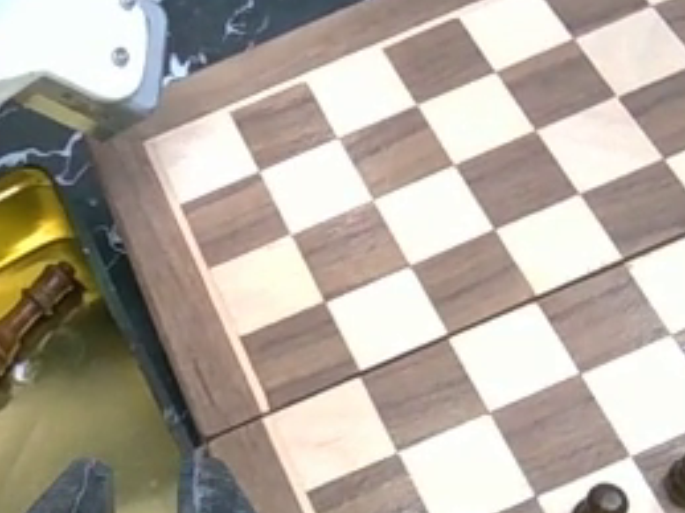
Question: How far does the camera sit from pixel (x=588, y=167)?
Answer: 40.0 centimetres

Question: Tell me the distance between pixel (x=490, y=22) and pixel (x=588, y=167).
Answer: 7.3 centimetres

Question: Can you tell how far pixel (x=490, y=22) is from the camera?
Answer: 43.7 centimetres

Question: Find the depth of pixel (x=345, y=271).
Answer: 38.7 centimetres

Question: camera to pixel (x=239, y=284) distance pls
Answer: 38.8 centimetres

